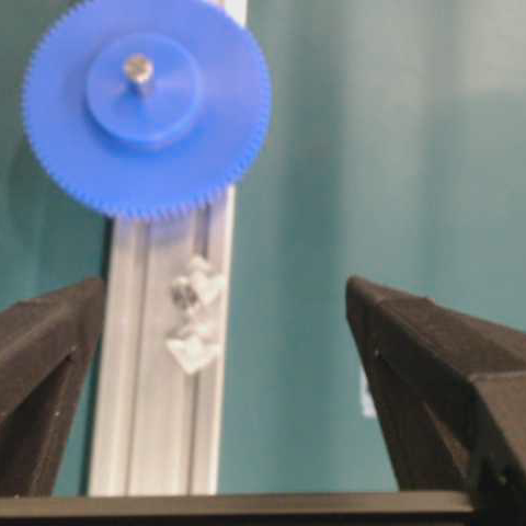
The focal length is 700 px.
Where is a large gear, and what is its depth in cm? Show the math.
Location: (148, 92)
Endpoints: (23, 110), (270, 110)
Size in the image = 270 - 23 = 247 px
Real size ≈ 12.0 cm
Depth = focal length · real size / size in the image = 700 · 12.0 / 247 = 34.0 cm
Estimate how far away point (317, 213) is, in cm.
38.2
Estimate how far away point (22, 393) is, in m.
0.116
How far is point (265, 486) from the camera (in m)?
0.351
